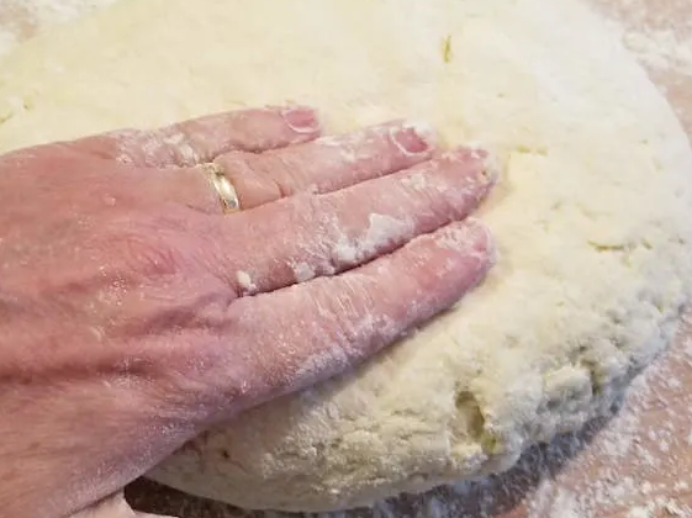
The distance between the lens and the round dough round is 44.9 cm.
